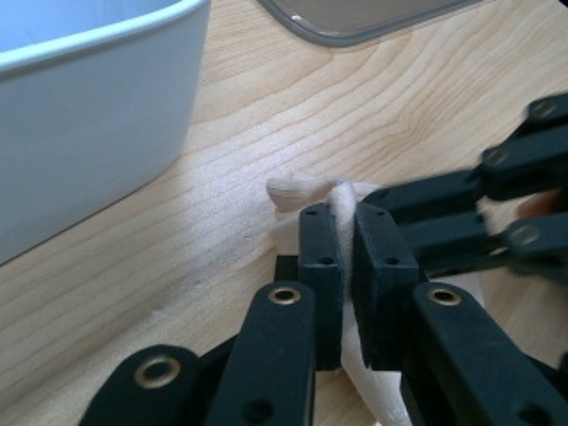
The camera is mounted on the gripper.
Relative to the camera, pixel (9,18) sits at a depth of 142 mm.
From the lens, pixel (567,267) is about 99 mm away.
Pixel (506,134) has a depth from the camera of 244 mm.
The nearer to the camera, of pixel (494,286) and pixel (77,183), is pixel (77,183).
